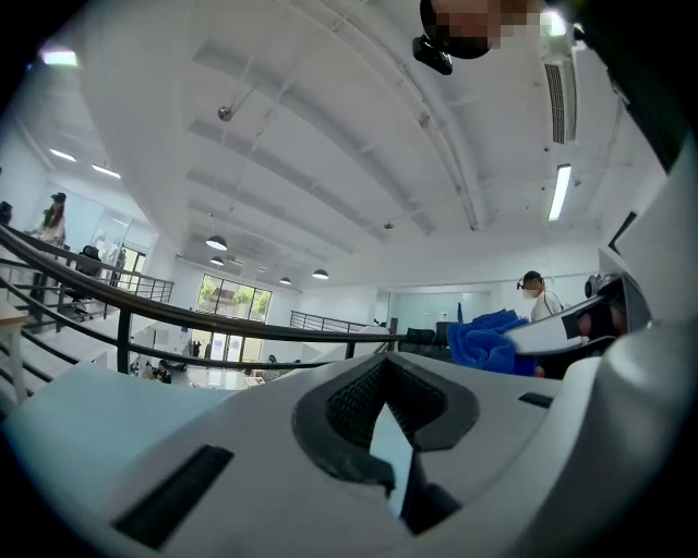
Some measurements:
additional distance the spot at pixel (253, 253) beyond the spot at pixel (433, 150) (m) = 4.19
the spot at pixel (303, 164) camera distance (m) = 2.80
lens-to-spot at pixel (365, 292) distance (m) = 5.42
depth at the spot at pixel (480, 242) (m) = 3.14
the spot at pixel (323, 223) / the spot at pixel (253, 253) distance (m) = 3.30
depth reading for the spot at pixel (323, 294) (m) = 6.46
measured depth of the spot at pixel (323, 223) (m) = 4.66
